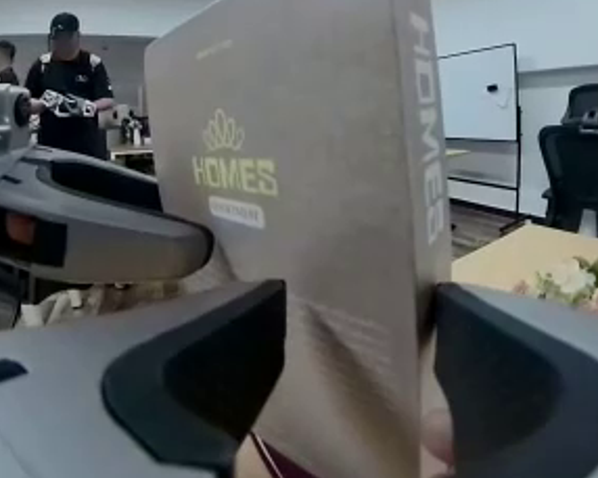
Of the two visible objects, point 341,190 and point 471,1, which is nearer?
point 341,190

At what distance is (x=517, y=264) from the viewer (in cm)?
56.6

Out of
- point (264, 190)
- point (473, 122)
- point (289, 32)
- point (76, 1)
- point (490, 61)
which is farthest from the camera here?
point (76, 1)

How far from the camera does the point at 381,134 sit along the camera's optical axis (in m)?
0.076

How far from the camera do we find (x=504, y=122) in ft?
7.453

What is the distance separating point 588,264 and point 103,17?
4.889m

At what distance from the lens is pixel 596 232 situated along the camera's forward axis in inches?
39.76

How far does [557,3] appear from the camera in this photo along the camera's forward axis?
1517mm

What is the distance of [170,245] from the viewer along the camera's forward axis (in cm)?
13.3

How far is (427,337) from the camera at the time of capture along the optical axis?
0.101 meters

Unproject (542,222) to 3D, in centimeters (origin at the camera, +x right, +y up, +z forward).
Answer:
(221.0, 1.7, 243.8)

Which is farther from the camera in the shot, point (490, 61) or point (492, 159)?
point (492, 159)

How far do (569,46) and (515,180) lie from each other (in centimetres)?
132.2

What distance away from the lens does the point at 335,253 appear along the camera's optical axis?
0.330ft

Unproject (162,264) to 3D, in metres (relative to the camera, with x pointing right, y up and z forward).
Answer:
(-0.056, -0.012, 0.133)

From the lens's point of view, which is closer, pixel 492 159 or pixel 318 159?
pixel 318 159

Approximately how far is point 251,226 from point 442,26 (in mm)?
3751

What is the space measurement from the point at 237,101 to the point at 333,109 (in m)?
0.038

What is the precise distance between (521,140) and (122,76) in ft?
20.214

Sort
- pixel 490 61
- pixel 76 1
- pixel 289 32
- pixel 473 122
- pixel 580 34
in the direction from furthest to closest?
pixel 76 1 → pixel 473 122 → pixel 490 61 → pixel 580 34 → pixel 289 32

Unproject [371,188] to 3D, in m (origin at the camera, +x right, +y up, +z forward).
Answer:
(0.020, 0.013, 0.084)

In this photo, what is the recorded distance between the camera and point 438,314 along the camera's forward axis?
3.83 inches

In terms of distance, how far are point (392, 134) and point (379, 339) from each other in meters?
0.067
